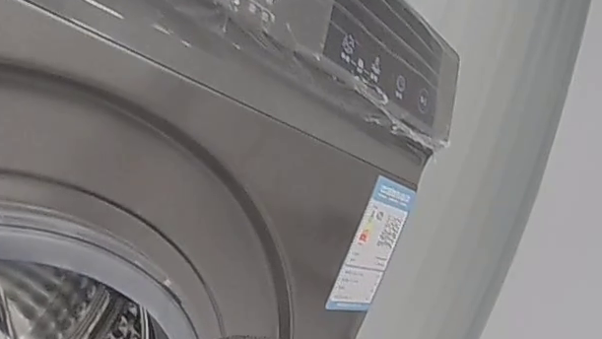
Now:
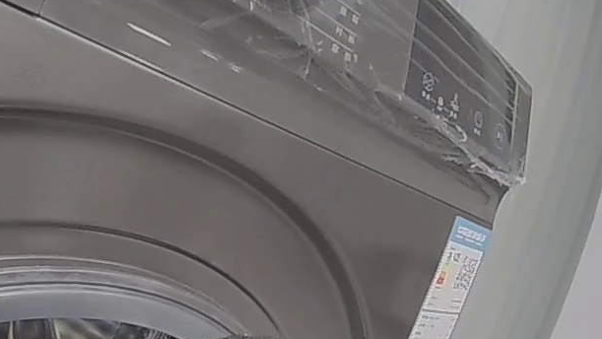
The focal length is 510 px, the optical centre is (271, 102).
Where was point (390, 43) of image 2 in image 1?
[310, 5]
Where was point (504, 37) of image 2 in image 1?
[454, 11]
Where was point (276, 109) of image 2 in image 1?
[193, 65]
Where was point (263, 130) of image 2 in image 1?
[181, 84]
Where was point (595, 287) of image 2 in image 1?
[538, 257]
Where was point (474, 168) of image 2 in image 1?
[396, 130]
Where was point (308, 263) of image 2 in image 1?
[228, 214]
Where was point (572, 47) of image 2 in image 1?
[522, 24]
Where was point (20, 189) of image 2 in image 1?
out of view
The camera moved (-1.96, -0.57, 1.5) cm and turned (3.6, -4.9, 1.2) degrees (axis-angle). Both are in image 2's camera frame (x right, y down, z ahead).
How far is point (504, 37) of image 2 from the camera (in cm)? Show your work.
In image 1: (454, 11)
Lens distortion: too large to triangulate
Estimated depth: about 139.2 cm
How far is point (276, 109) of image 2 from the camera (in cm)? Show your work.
In image 1: (193, 65)
Lens distortion: small
With the camera's turn undone = (193, 65) rotated by (-3.6, 4.9, -1.2) degrees = (237, 98)
Parallax in x = 237 - 276 = -39 px
Pixels from centre = 237 - 271 = -34 px
Depth = (focal length * move right - pixels from centre * move ahead) / parallax = (510 * (-1.96) - (-34) * 1.5) / (-39) = (-999.6 - (-51)) / (-39) = -948.6 / (-39) = 24.3 cm
